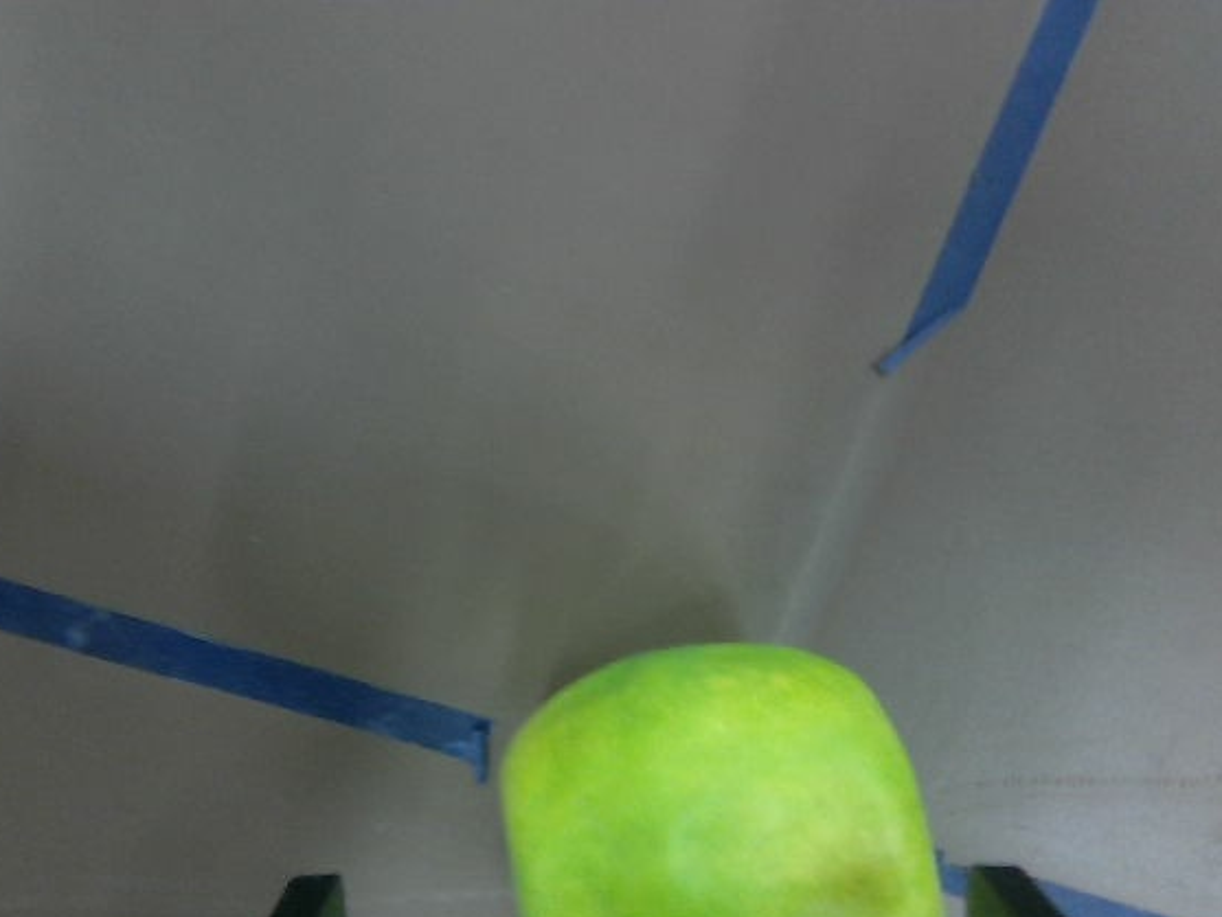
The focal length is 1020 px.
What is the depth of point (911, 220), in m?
0.20
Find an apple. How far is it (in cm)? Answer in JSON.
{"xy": [722, 854], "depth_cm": 16.9}
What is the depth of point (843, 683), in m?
0.19
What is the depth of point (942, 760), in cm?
22.9
